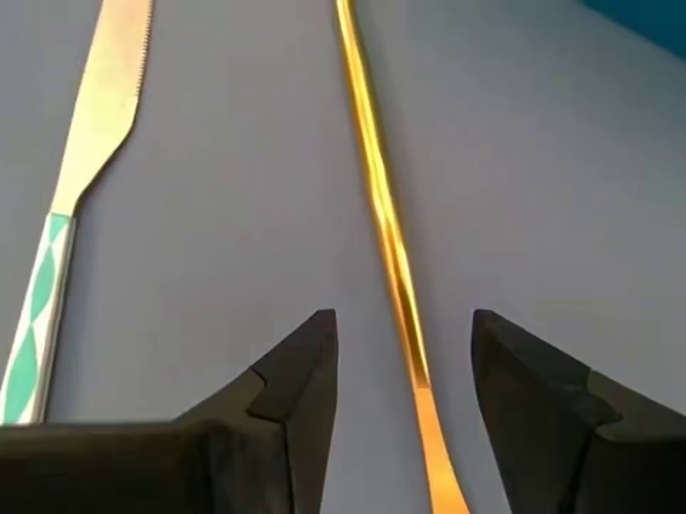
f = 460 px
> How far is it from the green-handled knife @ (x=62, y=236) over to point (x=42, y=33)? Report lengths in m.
approx. 0.073 m
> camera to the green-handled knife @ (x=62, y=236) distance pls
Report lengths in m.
approx. 0.159 m
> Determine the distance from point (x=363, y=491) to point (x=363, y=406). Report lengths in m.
approx. 0.027 m
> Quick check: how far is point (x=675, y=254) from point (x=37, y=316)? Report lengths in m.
approx. 0.208 m
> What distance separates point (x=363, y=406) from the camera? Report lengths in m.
approx. 0.146 m
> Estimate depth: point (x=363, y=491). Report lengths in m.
approx. 0.145 m
